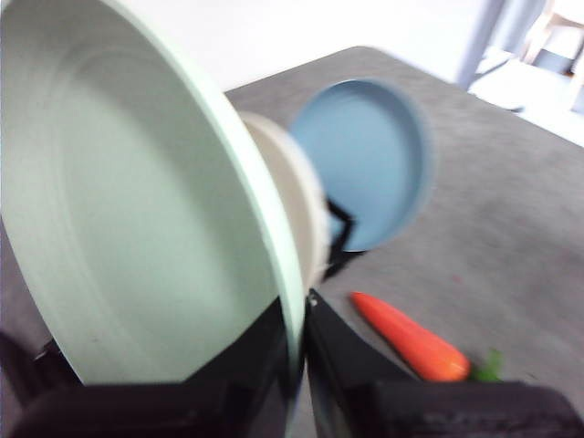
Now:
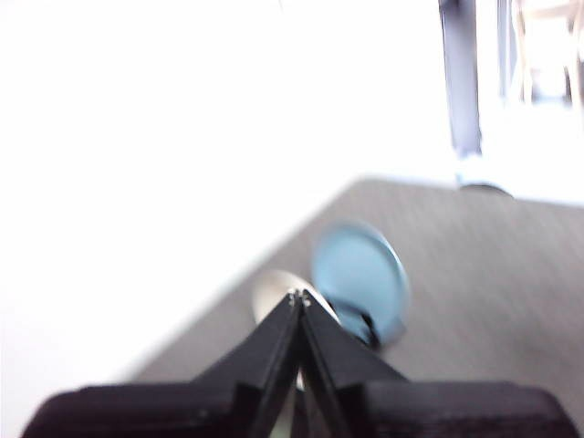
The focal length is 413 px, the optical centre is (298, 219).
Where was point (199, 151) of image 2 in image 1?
out of view
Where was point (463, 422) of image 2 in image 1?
on the gripper
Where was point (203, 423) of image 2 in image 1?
on the gripper
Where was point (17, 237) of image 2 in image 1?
out of view
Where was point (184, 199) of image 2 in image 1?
out of view
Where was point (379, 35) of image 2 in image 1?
out of view
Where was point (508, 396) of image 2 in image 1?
on the gripper
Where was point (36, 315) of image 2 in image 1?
out of view
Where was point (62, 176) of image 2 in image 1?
out of view
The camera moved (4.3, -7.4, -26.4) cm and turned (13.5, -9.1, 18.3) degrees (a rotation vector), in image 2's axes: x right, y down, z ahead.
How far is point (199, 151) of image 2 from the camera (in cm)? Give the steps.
Same point in image 1: out of view, so can't triangulate
Depth by eye: about 86.1 cm
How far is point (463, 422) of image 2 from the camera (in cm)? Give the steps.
Same point in image 1: it moves with the camera, so can't triangulate
Depth by eye: about 5.2 cm
